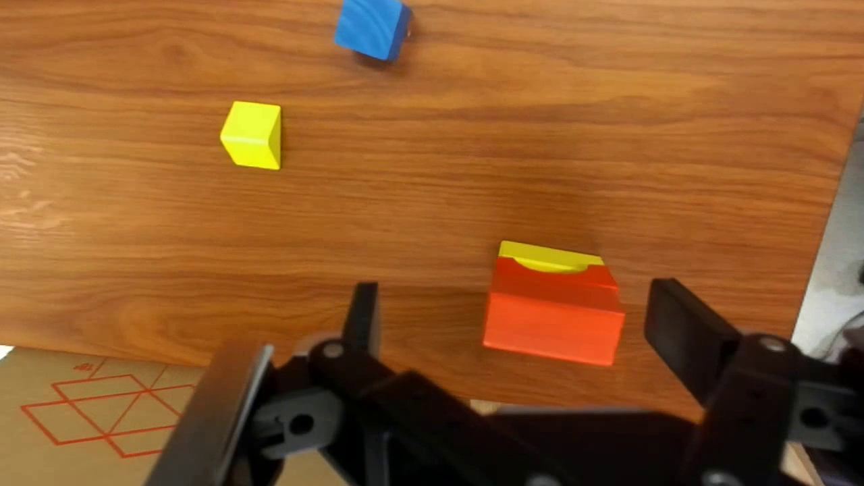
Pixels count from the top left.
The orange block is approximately 0.063 metres in width.
